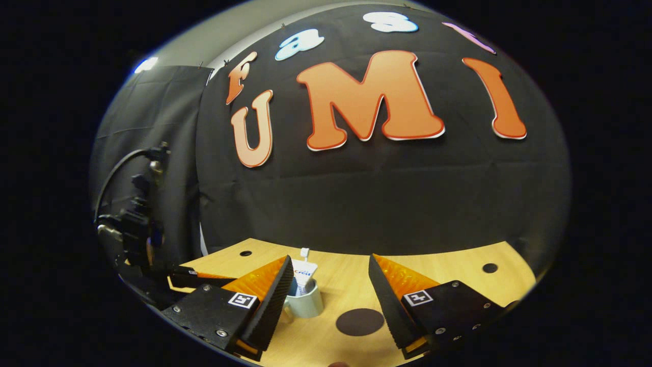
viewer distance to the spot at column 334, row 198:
458 millimetres
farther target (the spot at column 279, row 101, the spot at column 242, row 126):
the spot at column 242, row 126
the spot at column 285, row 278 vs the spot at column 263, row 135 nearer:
the spot at column 285, row 278
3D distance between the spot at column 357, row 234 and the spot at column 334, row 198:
144 millimetres
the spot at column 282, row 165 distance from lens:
508 millimetres
